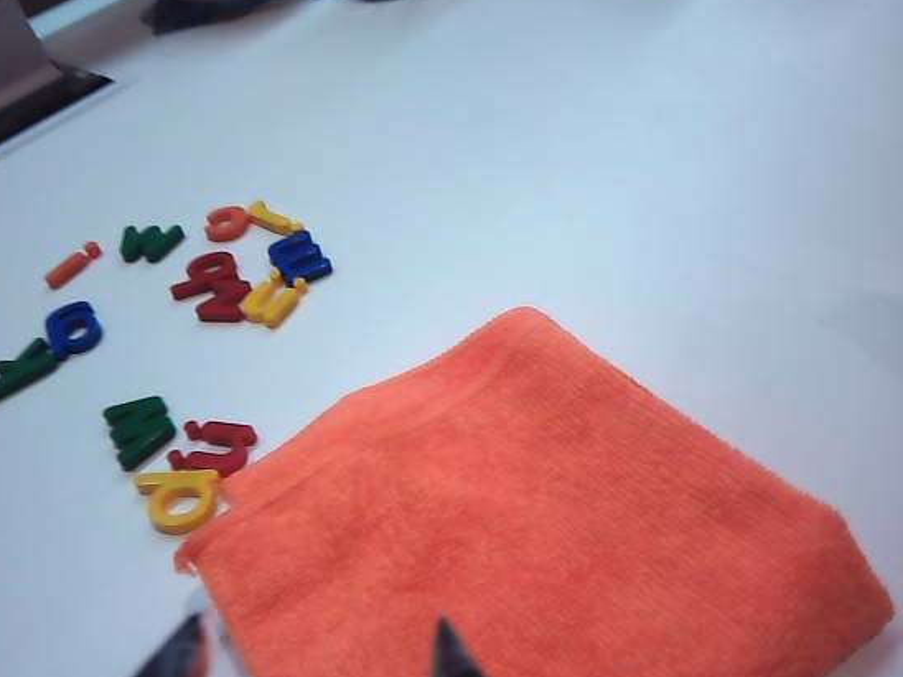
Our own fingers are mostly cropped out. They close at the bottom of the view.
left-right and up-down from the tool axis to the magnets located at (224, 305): left by 6.7 cm and down by 6.6 cm
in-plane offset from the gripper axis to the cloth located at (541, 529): right by 5.2 cm and down by 7.1 cm
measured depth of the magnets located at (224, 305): 33.4 cm
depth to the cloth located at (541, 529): 21.6 cm
